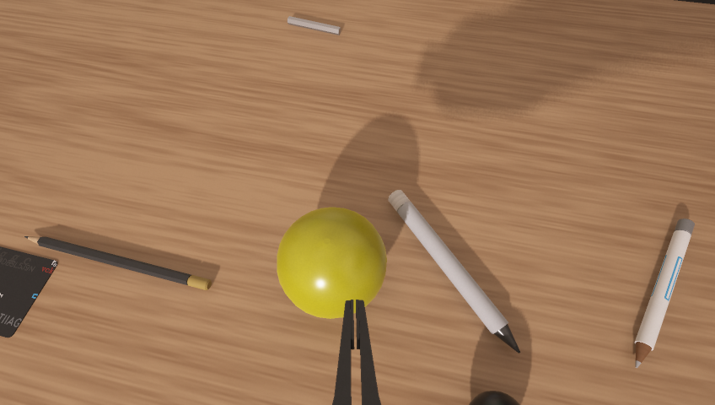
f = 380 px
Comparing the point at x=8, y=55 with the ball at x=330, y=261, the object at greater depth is the point at x=8, y=55.
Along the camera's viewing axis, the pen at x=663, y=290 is 24.0 cm out.
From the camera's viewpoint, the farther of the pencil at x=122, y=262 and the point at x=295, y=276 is the pencil at x=122, y=262.
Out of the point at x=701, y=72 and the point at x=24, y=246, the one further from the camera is the point at x=701, y=72.
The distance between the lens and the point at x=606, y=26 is 36.8 cm.
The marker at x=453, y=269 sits 24.7 cm from the camera.
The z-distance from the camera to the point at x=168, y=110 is 33.3 cm.
